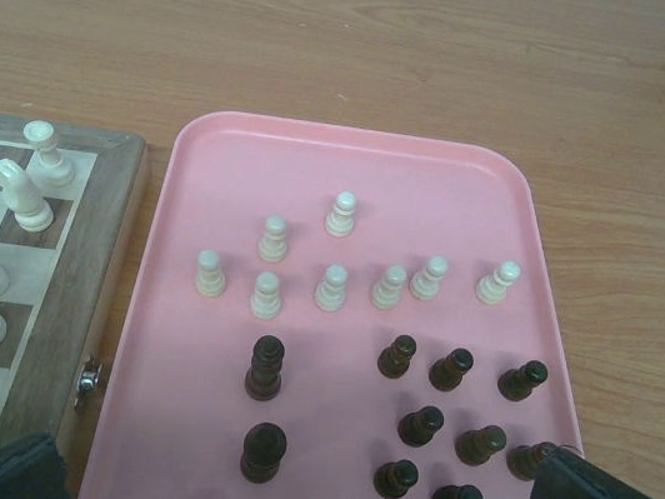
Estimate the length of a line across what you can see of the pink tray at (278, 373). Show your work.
Real size ~ 22.0 cm
Edges: (119, 351), (574, 415)
Size in pixels = sqrt((574 - 119)**2 + (415 - 351)**2) = 459 px
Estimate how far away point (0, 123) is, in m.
0.269
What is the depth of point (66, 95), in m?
0.319
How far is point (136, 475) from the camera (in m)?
0.211
